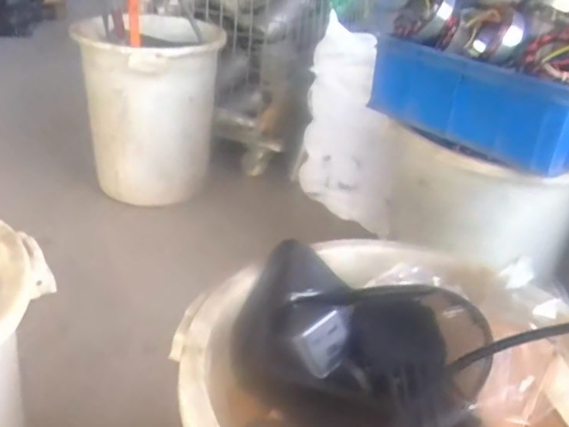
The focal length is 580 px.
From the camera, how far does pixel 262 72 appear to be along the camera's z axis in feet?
5.753

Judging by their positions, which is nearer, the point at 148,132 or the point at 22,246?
the point at 22,246

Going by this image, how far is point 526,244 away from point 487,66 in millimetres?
321

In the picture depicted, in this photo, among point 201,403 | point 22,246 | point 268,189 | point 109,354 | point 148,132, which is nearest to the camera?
point 201,403

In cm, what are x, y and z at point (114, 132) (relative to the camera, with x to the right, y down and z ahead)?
(-45.0, -21.4, 154.8)

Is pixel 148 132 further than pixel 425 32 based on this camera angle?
Yes

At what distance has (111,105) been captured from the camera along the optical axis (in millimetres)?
1495

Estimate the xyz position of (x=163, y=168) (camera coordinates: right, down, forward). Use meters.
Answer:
(-0.346, -0.130, 1.676)

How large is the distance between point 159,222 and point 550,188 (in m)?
1.137

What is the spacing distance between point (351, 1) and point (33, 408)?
1.637 meters

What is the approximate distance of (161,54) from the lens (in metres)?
1.422

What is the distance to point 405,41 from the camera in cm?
101.8

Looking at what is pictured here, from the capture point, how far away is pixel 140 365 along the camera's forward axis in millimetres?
1126

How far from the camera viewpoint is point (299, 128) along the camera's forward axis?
1.754 metres

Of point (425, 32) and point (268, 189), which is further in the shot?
point (268, 189)

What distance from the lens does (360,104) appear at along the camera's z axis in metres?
1.585

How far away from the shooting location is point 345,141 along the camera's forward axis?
1691mm

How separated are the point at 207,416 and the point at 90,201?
4.658 ft

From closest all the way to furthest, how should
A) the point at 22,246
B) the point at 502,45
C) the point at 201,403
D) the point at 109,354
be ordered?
the point at 201,403 < the point at 22,246 < the point at 502,45 < the point at 109,354

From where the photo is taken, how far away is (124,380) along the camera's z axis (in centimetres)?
109.1

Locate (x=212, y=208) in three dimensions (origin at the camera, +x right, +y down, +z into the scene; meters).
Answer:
(-0.222, -0.016, 1.801)

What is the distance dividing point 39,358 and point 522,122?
918 millimetres

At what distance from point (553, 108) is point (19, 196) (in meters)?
1.505
